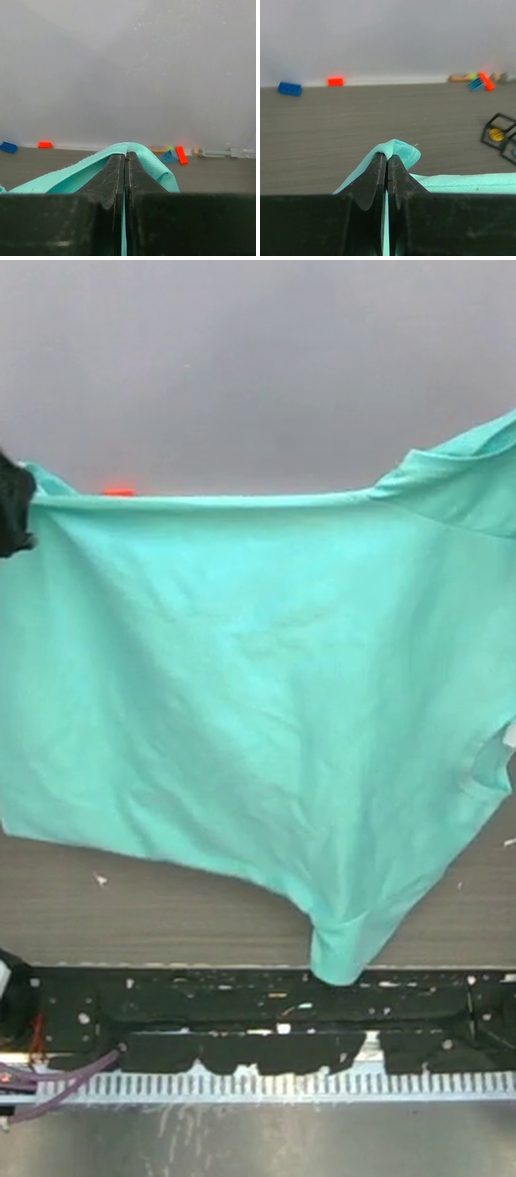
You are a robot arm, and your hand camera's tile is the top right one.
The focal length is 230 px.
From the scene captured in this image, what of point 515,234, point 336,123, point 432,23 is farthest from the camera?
point 336,123

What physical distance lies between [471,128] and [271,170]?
60.8 cm

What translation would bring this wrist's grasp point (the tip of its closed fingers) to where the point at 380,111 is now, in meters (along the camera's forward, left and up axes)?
(0.591, 0.021, 0.073)

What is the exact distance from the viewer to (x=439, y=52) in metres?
0.735

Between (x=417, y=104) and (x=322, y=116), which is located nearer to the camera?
(x=322, y=116)

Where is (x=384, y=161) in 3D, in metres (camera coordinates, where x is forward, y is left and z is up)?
(0.123, 0.002, -0.018)

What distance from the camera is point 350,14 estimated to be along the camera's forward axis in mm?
572

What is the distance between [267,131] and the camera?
660 millimetres

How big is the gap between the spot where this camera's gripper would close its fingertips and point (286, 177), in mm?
540

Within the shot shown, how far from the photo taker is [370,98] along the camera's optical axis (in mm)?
758

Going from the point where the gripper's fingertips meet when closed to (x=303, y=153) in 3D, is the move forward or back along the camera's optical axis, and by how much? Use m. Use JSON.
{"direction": "forward", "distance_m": 0.492}

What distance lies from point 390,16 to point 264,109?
1.482ft

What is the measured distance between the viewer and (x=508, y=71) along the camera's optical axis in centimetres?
87.4

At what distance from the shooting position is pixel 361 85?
2.555 ft

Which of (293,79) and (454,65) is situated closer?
(293,79)

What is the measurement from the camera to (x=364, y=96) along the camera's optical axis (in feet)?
2.488

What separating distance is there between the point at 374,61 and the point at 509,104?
0.507 metres

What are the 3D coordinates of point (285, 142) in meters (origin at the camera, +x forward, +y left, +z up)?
(0.652, 0.289, -0.040)

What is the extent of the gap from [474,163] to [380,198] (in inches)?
26.47

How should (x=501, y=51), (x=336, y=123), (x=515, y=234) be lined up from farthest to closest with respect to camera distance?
1. (x=501, y=51)
2. (x=336, y=123)
3. (x=515, y=234)

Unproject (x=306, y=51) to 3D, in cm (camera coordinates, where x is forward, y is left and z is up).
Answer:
(65.1, 23.0, 21.5)

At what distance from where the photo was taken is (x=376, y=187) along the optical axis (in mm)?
87

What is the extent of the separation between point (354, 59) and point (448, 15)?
0.967ft

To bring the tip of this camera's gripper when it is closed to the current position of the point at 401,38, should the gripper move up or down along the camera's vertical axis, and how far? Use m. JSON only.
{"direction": "up", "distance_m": 0.276}

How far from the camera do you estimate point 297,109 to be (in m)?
0.708

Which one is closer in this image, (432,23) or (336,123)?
(432,23)

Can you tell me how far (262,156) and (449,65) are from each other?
0.648 m
